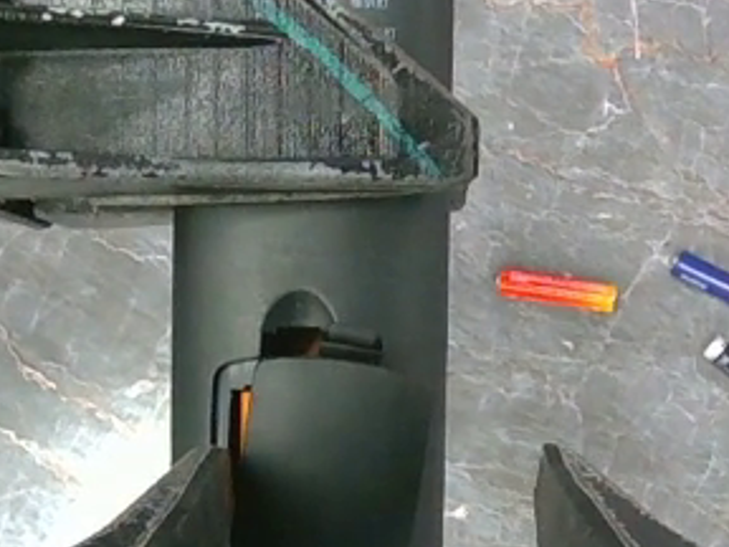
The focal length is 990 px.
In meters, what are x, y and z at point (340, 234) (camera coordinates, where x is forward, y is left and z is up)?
(0.161, 0.004, 0.006)

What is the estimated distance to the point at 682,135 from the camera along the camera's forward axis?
1.250ft

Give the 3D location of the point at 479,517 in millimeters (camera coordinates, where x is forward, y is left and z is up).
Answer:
(350, -42, -88)

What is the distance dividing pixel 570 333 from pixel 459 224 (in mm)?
59

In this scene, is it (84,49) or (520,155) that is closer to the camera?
(84,49)

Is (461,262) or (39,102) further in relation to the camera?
(461,262)

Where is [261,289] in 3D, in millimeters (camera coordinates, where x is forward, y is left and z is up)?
(161, 16, -3)

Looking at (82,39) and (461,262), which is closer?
(82,39)

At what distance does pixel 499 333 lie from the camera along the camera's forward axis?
36.6cm

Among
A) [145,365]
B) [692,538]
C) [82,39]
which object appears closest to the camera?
[82,39]

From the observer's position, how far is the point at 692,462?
1.147 ft

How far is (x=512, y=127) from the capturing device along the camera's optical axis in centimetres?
38.6

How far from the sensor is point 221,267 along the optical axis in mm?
163

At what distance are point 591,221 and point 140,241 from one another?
0.564 ft

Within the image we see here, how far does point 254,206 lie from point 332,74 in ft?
0.08

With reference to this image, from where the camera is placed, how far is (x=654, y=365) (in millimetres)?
359

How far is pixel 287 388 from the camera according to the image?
0.497 feet

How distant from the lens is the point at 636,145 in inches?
15.00

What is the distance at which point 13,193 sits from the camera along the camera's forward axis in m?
0.15

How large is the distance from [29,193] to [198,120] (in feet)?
0.09

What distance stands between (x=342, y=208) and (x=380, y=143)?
0.01 m

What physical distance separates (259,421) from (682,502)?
0.24 metres

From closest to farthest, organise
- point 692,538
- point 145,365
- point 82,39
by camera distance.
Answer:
point 82,39 < point 692,538 < point 145,365
